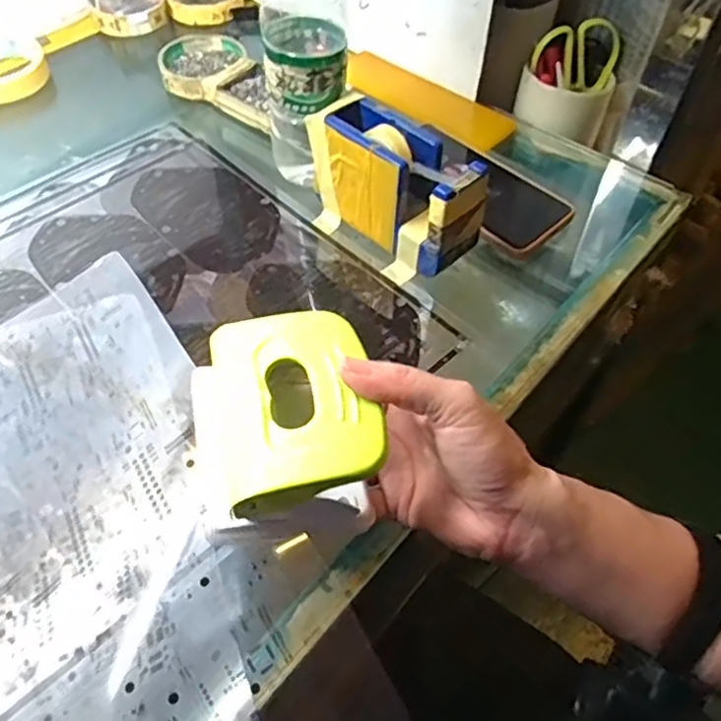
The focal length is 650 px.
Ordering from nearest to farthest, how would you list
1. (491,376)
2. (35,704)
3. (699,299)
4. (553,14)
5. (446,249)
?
(35,704)
(446,249)
(553,14)
(491,376)
(699,299)

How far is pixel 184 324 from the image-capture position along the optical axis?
1.491ft

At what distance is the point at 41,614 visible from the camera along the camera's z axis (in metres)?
0.329

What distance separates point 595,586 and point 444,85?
500 mm

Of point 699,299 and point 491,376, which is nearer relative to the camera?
point 491,376

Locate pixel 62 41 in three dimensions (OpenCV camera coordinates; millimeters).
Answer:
(-325, -347, 709)

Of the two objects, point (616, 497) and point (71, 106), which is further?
point (71, 106)

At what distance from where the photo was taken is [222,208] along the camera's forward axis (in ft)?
1.744

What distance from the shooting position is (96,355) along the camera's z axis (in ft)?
1.284

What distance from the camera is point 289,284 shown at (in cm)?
47.9

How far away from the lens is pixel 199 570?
313 mm

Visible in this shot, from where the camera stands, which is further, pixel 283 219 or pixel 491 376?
pixel 491 376

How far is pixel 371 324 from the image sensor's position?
0.455 meters

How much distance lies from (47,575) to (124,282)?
182mm

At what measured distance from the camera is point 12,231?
51.1 cm

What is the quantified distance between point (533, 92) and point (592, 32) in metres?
0.078

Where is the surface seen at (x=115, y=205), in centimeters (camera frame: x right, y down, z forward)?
(-20.0, -12.7, 53.0)

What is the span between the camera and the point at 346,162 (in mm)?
474

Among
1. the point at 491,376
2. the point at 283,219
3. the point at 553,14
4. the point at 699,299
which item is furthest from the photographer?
the point at 699,299

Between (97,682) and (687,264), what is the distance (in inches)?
39.01

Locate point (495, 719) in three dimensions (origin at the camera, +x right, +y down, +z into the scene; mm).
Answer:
(94, 249, 450)

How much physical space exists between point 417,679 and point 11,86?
66.9 cm

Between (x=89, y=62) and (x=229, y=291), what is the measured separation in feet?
1.624
